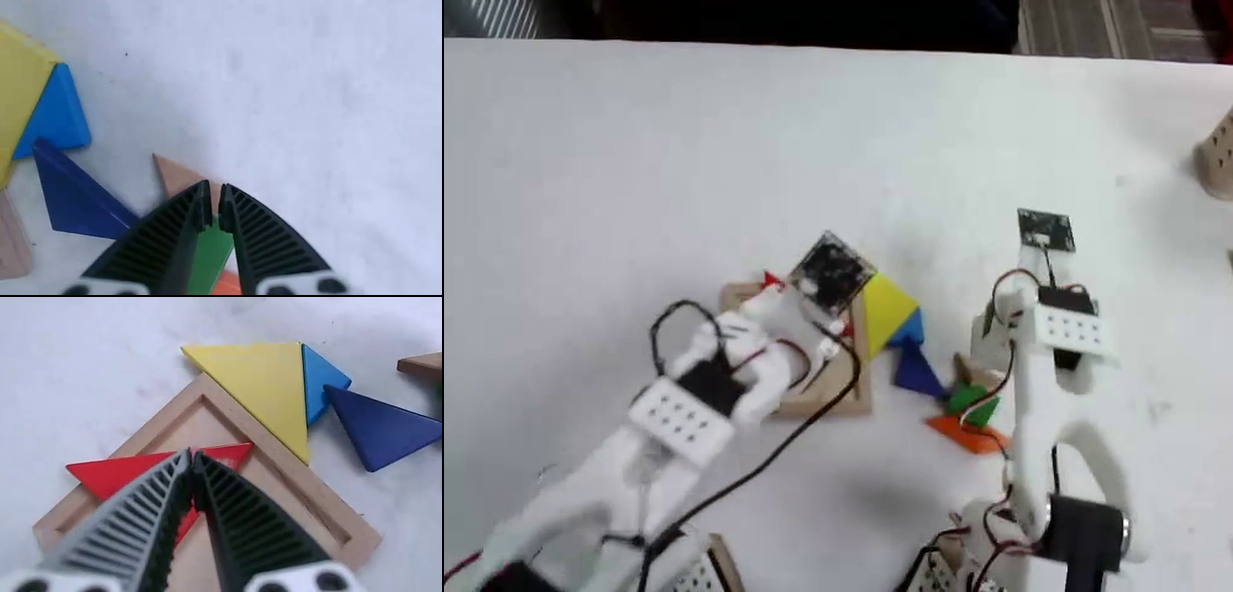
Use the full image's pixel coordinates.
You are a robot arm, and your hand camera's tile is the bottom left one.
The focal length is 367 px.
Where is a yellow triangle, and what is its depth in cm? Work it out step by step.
Position in the image: (266, 384)
Endpoints: (243, 407), (299, 343)
Span in the image = √((299 − 243)² + (407 − 343)²) = 85 px
True span ≈ 4.5 cm
Distance = focal length × true span ÷ span in the image = 367 × 4.5 ÷ 85 = 19.4 cm
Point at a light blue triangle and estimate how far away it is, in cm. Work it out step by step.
Position in the image: (321, 376)
Endpoints: (305, 385), (351, 382)
Span in the image = √((351 − 305)² + (385 − 382)²) = 46 px
True span ≈ 2.3 cm
Distance = focal length × true span ÷ span in the image = 367 × 2.3 ÷ 46 = 18.3 cm
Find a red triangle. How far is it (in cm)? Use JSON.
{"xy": [112, 474], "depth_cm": 18.3}
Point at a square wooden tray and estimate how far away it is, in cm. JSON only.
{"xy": [298, 490], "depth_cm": 17.6}
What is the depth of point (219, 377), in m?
0.194
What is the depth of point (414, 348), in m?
0.190
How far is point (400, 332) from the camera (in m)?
0.195
